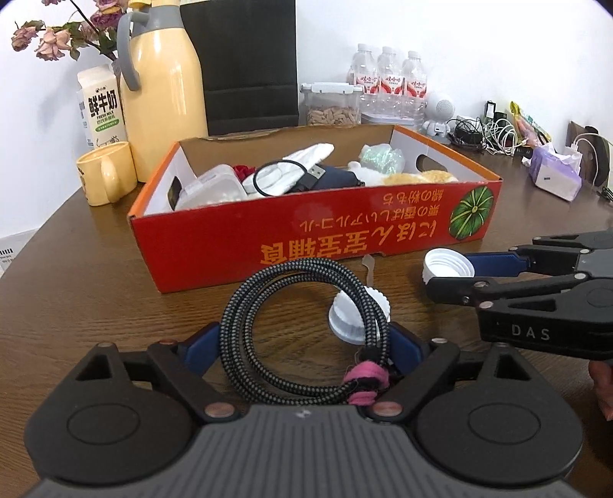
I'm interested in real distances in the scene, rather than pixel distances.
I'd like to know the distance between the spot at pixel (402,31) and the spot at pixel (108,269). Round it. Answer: The spot at pixel (402,31) and the spot at pixel (108,269) sit about 29 in from each other.
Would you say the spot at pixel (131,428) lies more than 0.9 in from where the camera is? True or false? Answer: true
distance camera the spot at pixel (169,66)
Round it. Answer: From the viewpoint of this photo, the spot at pixel (169,66) is 12 in away.
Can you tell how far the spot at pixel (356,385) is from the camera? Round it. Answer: From the viewpoint of this photo, the spot at pixel (356,385) is 5 in away.
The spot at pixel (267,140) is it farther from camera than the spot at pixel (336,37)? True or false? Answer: false
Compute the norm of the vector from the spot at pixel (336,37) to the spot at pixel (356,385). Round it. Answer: From the spot at pixel (336,37) to the spot at pixel (356,385) it is 27 in.
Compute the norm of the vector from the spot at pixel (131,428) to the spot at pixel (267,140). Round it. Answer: Going straight from the spot at pixel (131,428) to the spot at pixel (267,140) covers 15 in.
